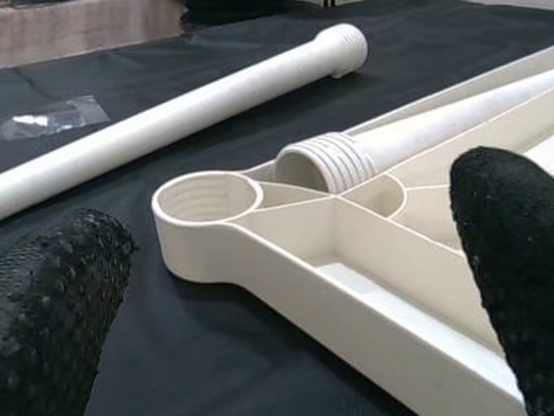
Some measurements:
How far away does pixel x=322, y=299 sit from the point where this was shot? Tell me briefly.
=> Maybe 23.2 centimeters.
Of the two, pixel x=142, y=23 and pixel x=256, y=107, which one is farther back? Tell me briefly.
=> Pixel x=142, y=23 is more distant.
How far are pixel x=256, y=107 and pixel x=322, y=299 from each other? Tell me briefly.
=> My estimate is 29.5 centimeters.
